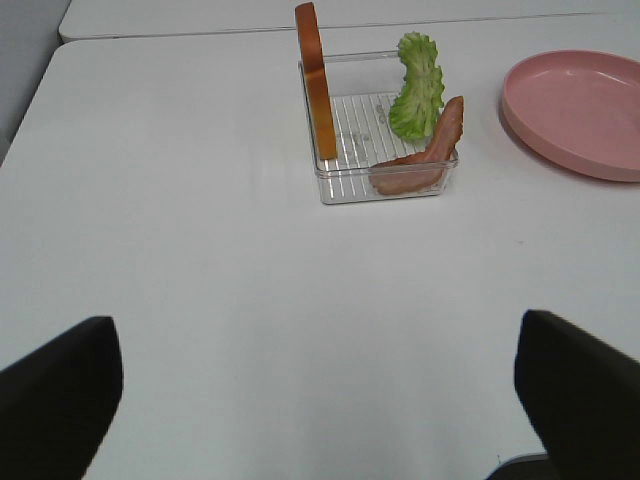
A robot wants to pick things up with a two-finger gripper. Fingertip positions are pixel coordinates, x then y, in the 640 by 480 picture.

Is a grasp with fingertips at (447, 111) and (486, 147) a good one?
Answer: No

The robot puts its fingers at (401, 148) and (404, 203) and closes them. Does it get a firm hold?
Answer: Yes

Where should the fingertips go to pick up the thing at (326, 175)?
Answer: [[376, 158], [407, 198]]

